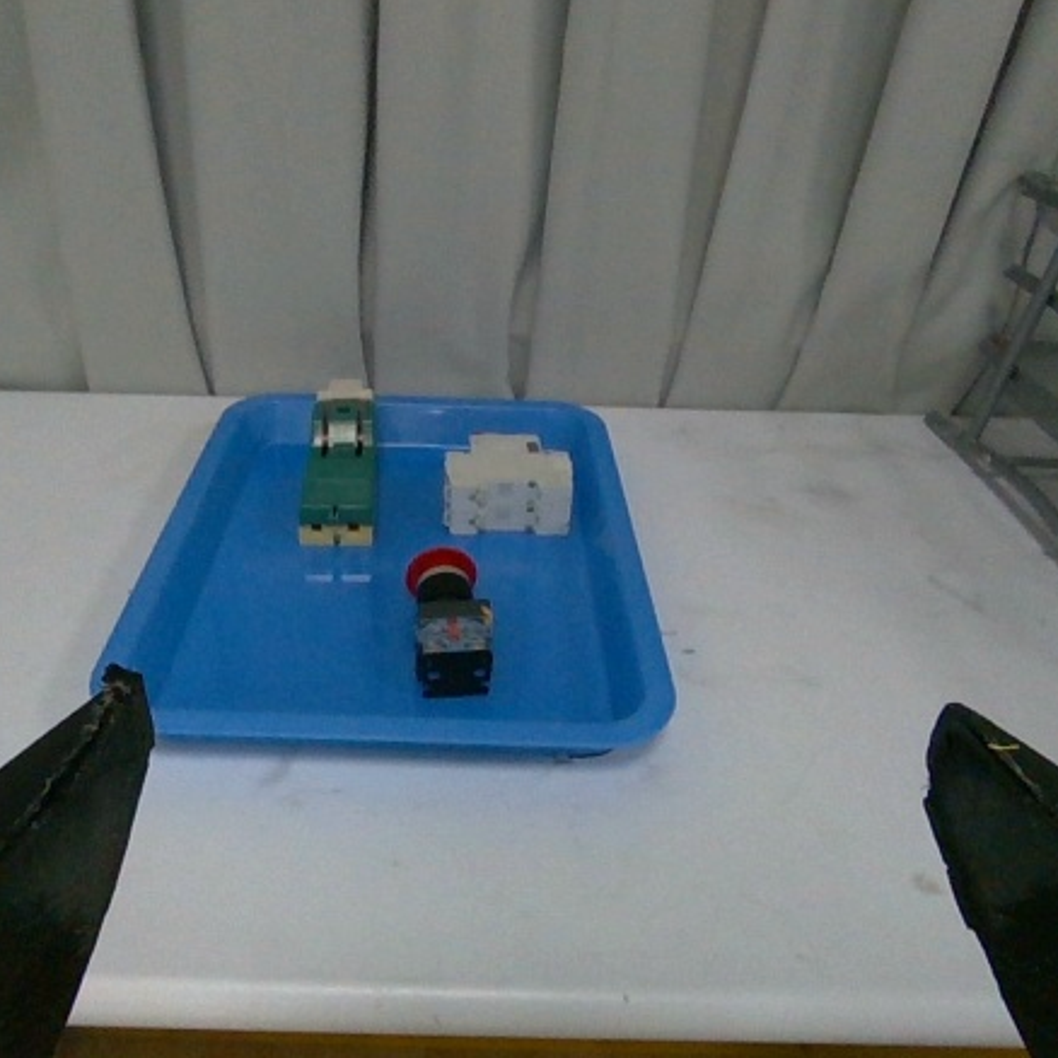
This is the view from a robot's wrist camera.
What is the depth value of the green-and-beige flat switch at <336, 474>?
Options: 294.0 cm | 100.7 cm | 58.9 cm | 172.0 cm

58.9 cm

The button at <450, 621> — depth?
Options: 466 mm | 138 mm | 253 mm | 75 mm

466 mm

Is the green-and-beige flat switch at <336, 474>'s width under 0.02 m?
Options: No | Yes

No

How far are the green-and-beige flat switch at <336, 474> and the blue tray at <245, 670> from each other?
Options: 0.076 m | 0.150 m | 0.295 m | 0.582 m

0.150 m

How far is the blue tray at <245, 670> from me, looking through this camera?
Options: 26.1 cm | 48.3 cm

48.3 cm

